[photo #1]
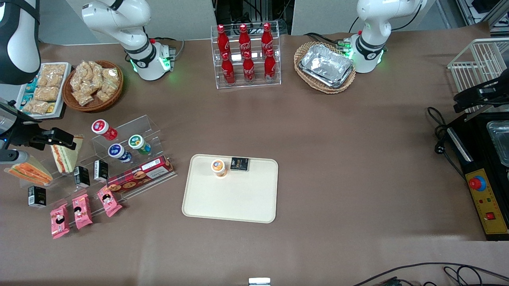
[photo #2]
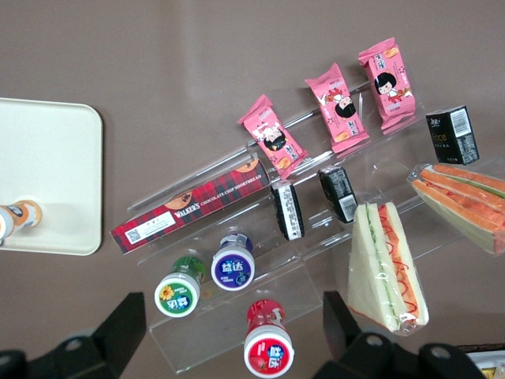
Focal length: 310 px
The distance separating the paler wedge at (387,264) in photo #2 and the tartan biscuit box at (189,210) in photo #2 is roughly 10.4 inches.
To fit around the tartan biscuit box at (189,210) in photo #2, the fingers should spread 1.6 inches.
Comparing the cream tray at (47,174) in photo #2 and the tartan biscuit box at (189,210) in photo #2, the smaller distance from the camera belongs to the tartan biscuit box.
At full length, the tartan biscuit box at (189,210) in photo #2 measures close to 9.3 inches.
